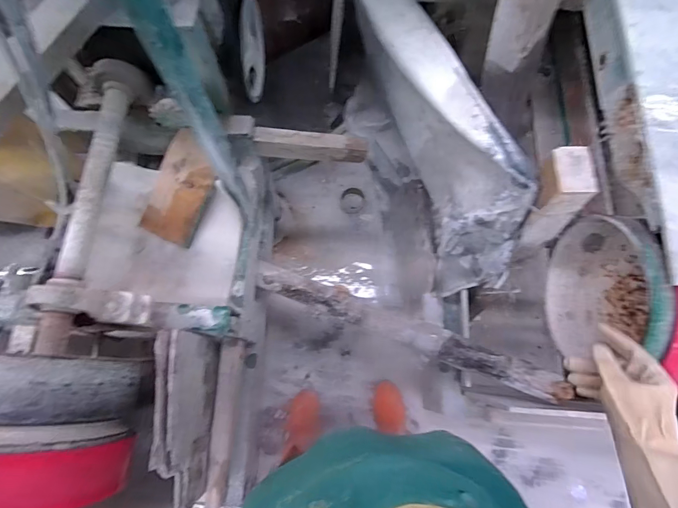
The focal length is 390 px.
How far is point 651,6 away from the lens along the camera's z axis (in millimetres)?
609

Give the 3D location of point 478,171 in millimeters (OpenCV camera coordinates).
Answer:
(283, -169, 790)

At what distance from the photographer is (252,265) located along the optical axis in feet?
3.052

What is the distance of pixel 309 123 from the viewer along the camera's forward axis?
1467 millimetres

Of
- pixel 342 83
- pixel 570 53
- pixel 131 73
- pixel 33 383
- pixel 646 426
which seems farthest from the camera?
pixel 342 83

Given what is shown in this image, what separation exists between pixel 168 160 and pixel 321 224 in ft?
1.972

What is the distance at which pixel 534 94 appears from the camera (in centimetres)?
90.2

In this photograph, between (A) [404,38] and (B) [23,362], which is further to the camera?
(A) [404,38]

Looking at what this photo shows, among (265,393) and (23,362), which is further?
(265,393)

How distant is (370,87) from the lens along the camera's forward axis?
132.3 centimetres

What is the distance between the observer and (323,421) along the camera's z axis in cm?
115.5

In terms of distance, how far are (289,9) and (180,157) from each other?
0.797 meters

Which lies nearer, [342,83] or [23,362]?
[23,362]

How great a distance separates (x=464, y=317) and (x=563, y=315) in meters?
0.223

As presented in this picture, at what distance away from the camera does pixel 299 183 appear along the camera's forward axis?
1.340 metres

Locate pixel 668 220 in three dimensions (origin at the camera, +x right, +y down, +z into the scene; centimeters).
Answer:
(42.9, -4.4, 51.0)

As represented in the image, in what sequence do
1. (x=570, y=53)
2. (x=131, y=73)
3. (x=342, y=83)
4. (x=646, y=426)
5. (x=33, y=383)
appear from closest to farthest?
(x=646, y=426), (x=33, y=383), (x=131, y=73), (x=570, y=53), (x=342, y=83)

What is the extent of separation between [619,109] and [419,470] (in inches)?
23.64

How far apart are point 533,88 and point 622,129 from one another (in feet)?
1.214

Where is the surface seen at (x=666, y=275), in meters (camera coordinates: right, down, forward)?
(0.420, 0.027, 0.504)

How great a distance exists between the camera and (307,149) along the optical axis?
92.3cm

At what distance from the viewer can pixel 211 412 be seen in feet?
2.665

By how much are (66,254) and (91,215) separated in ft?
0.270
